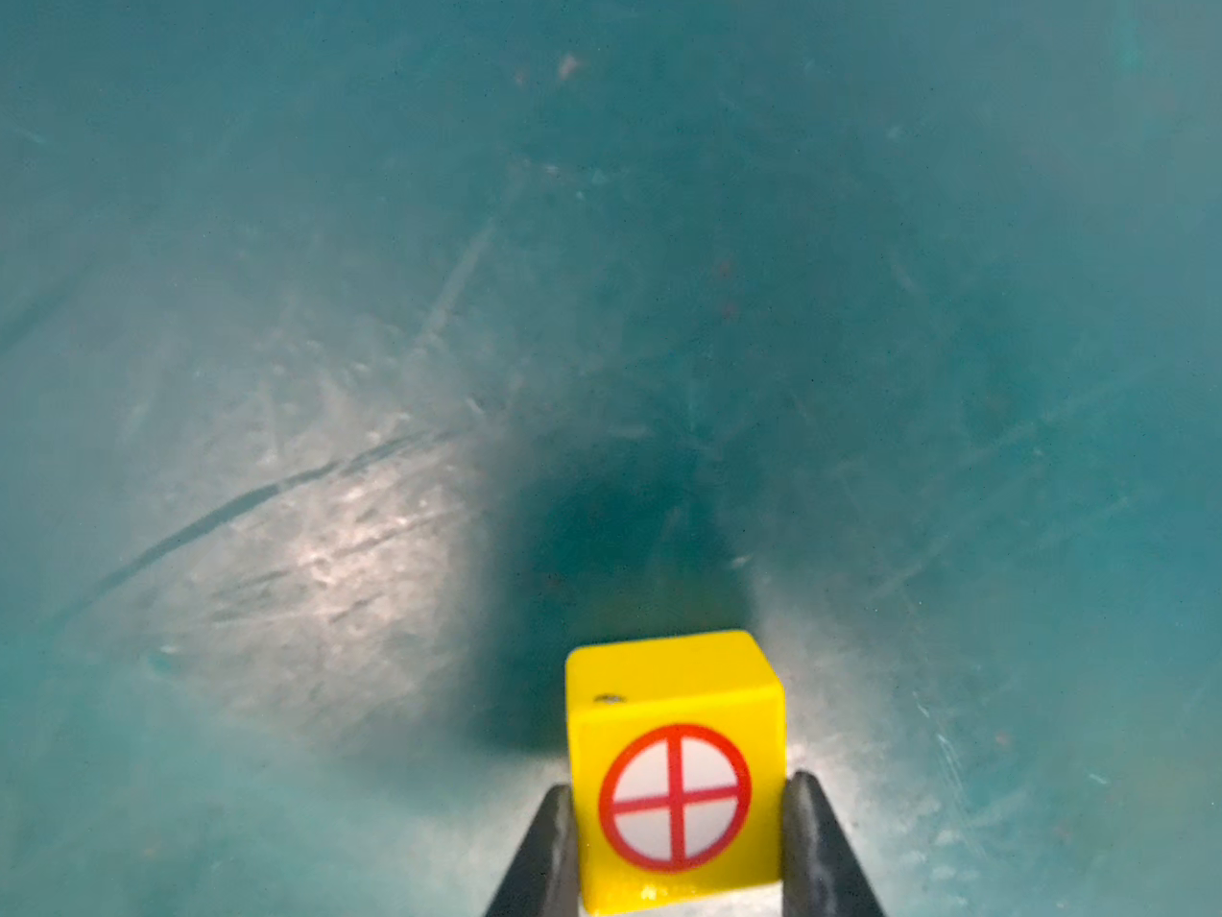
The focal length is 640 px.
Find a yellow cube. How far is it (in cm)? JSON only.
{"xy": [680, 702], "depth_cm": 8.2}
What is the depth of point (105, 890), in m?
0.098
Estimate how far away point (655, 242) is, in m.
0.091
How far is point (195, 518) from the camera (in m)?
0.089
